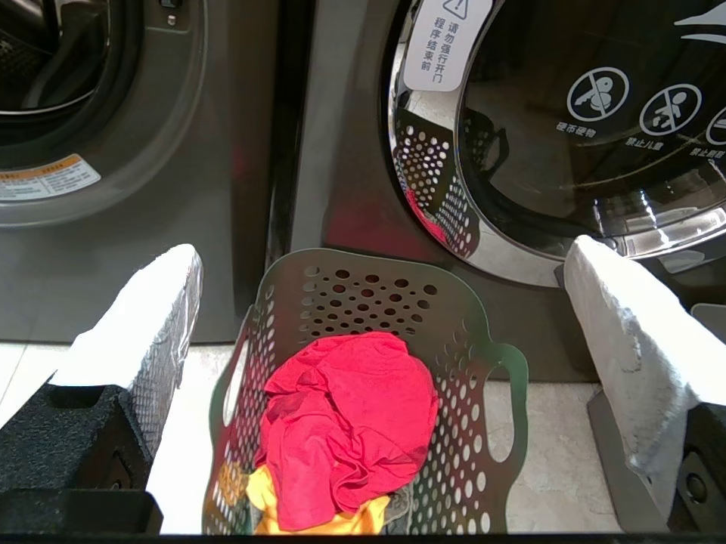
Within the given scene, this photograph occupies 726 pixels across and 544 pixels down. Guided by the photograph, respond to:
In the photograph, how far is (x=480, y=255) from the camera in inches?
23.85

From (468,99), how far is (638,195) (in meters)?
0.25

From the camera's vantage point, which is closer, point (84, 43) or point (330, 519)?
point (330, 519)

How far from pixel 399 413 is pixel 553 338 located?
0.30 meters

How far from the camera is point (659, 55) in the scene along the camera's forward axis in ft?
1.42

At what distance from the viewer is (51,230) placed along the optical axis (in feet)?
1.88

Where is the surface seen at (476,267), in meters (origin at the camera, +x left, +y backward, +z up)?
(-0.140, -0.616, 0.007)

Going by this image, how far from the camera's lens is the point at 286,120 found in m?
0.54

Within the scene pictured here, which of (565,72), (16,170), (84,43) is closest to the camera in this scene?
(565,72)

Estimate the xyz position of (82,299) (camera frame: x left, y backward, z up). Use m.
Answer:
(0.398, -0.684, -0.039)

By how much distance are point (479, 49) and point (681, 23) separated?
16.5cm

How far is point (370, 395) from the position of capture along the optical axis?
25.49 inches

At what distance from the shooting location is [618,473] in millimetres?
790

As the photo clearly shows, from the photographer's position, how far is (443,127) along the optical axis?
470mm

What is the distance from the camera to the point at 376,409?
2.086ft

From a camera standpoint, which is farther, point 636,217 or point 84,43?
point 84,43

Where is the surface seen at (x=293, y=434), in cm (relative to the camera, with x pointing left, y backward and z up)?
(8.9, -62.0, -20.5)

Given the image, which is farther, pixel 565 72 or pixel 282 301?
pixel 282 301

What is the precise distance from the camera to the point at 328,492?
594mm

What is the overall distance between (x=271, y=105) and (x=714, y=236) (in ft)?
1.71

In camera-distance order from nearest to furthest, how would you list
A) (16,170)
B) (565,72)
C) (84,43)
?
(565,72), (16,170), (84,43)

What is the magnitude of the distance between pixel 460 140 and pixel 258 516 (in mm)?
524

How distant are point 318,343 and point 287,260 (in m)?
0.18
